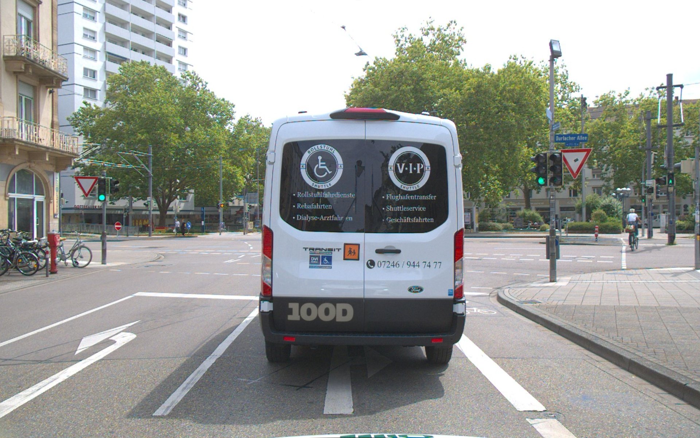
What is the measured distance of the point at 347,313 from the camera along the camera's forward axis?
17.5 ft

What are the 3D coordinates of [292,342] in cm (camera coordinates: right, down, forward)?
(-52, 101, 490)

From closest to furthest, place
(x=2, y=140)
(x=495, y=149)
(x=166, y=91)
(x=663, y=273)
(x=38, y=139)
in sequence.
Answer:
(x=663, y=273) < (x=2, y=140) < (x=38, y=139) < (x=495, y=149) < (x=166, y=91)

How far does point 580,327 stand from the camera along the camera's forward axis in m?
7.92

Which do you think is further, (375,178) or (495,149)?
(495,149)

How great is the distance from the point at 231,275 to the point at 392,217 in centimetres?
1248

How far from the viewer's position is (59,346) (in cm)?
744

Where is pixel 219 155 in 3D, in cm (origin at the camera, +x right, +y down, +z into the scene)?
(-1740, -730, 7515)

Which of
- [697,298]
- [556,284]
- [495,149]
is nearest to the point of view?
[697,298]

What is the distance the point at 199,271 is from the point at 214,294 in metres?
5.94

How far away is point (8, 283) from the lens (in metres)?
15.3

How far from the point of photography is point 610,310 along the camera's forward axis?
9216 millimetres

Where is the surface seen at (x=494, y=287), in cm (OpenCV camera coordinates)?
(331, 164, 1405)

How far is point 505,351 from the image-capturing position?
23.0ft

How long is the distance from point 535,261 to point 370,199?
54.5 ft

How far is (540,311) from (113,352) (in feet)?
20.6

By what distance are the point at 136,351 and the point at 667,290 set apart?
31.9 ft

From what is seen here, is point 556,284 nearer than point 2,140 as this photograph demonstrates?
Yes

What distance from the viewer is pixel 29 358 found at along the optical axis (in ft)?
22.5

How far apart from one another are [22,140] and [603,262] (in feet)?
77.5

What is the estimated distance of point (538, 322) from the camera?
29.4 feet

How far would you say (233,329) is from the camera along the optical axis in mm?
8264

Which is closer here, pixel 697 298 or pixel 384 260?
pixel 384 260
